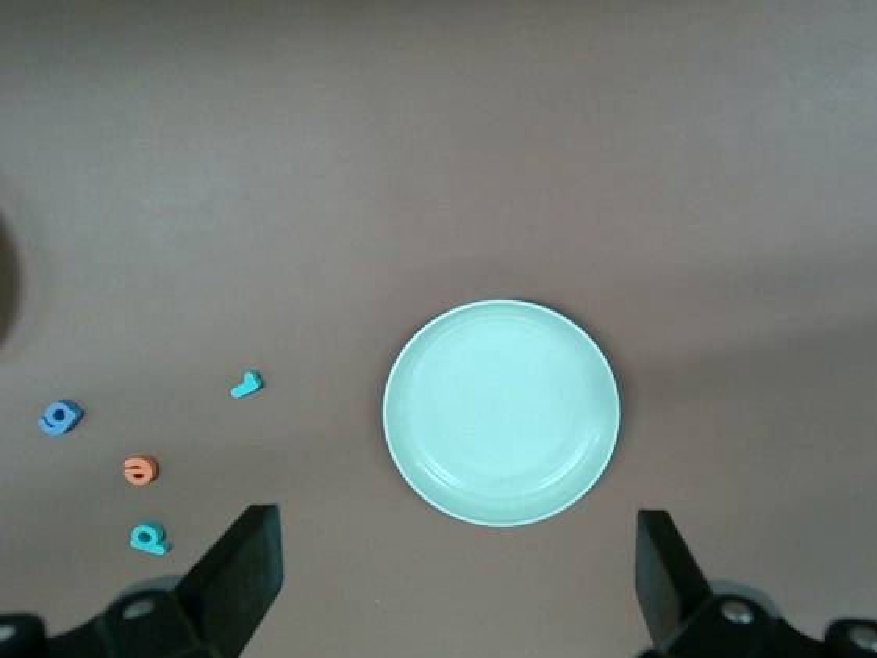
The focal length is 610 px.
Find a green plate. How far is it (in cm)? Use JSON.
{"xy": [502, 410], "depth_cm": 52.7}
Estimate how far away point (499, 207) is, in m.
0.505
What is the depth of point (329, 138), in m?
0.498
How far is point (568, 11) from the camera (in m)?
0.481
